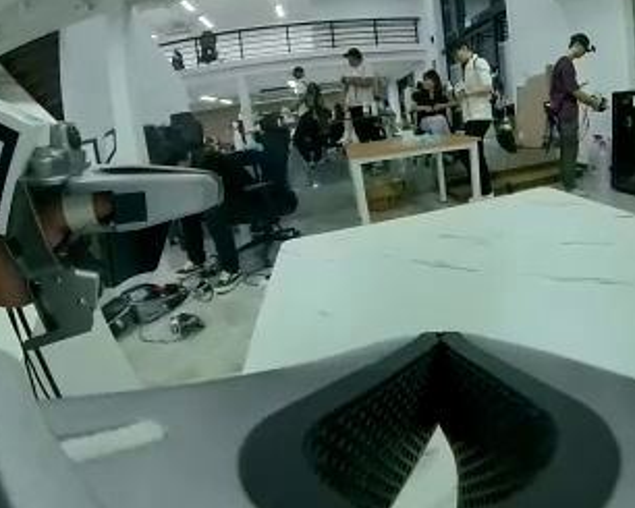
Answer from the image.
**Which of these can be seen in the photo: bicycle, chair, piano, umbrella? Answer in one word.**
Chair

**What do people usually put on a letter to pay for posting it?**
A postage stamp

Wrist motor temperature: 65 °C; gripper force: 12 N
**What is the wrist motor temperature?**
65 °C

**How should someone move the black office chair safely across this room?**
Roll it slowly and steer it around the cables and equipment on the floor.

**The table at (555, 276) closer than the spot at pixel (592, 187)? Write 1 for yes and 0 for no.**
1

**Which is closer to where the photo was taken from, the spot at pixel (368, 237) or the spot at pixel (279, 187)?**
The spot at pixel (368, 237) is closer to the camera.

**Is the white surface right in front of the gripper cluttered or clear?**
It is clear

